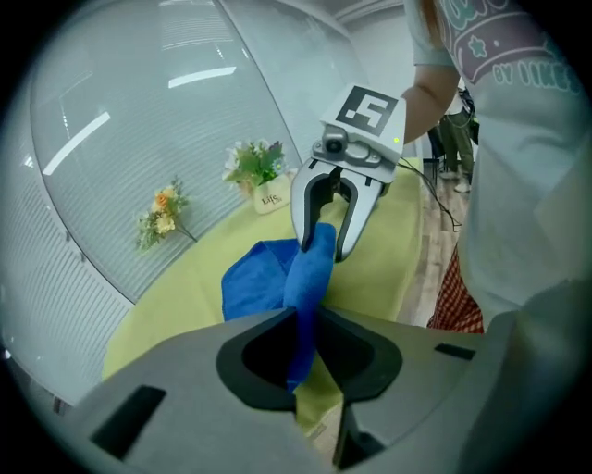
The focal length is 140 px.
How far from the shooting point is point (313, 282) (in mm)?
124

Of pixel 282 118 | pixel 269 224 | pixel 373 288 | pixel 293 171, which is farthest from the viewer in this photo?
pixel 282 118

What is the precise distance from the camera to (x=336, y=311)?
92 mm

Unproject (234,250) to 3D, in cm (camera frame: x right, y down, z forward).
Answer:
(-14.6, 2.9, 29.1)

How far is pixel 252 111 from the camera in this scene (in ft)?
1.719

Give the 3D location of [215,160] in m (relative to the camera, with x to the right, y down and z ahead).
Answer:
(-0.347, -0.315, 0.481)

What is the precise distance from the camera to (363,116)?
10.8cm

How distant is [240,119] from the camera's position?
1.632 feet

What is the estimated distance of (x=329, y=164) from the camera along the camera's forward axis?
153mm

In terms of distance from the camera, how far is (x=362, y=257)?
157mm

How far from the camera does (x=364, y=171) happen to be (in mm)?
139

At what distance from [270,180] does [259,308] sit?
29.0 cm

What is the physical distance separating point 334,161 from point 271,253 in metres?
0.151

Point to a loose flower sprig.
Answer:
(162,208)

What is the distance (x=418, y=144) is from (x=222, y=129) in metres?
2.098

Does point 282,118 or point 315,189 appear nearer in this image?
point 315,189

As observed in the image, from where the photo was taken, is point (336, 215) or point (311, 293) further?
point (336, 215)

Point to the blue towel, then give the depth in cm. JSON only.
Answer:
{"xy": [305, 279], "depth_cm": 12.6}

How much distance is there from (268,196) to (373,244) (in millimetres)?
281
